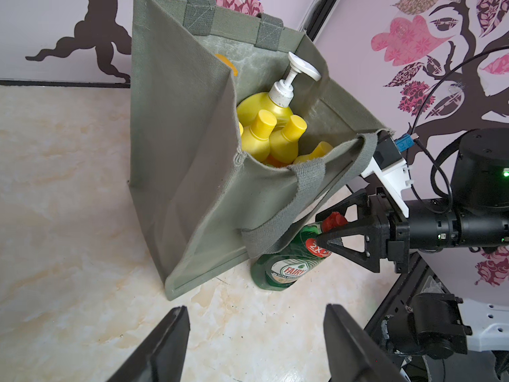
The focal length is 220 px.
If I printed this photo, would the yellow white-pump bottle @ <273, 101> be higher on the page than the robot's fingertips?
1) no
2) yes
2
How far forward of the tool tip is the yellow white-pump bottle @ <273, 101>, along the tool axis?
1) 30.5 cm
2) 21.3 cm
1
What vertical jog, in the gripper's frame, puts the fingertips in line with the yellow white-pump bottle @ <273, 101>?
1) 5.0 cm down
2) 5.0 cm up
2
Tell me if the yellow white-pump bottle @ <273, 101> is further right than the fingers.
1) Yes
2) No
1
